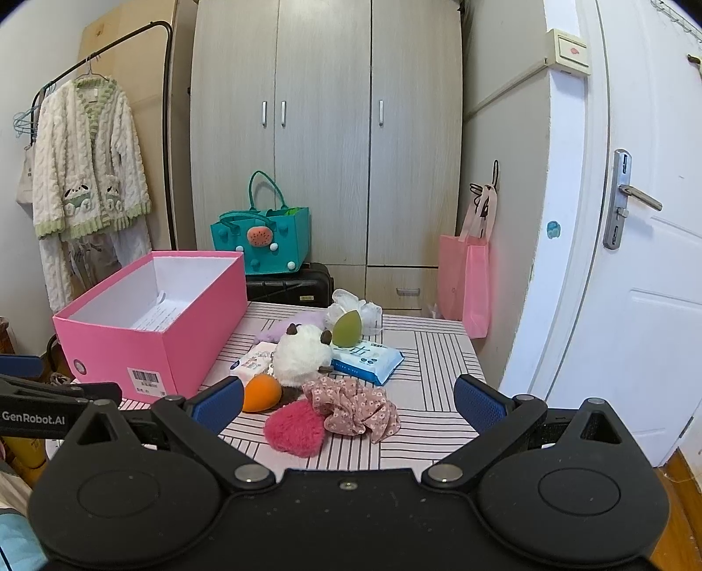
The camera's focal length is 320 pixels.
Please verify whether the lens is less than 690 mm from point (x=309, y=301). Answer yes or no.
no
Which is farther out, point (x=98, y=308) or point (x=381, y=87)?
point (x=381, y=87)
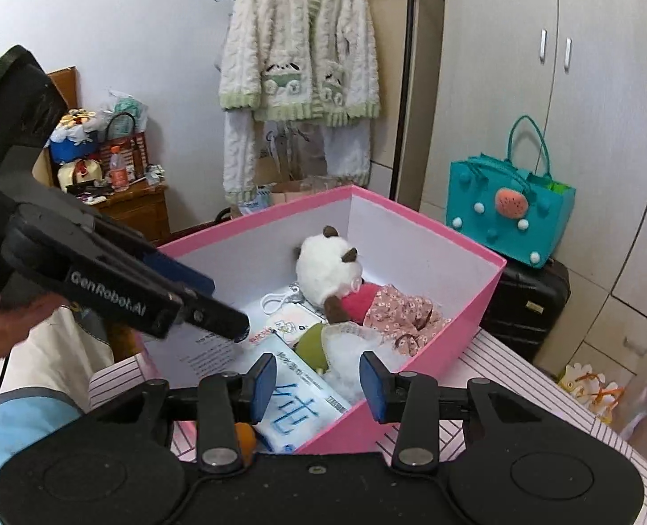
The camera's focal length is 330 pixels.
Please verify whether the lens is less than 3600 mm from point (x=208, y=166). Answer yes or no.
yes
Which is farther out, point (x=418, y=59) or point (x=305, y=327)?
point (x=418, y=59)
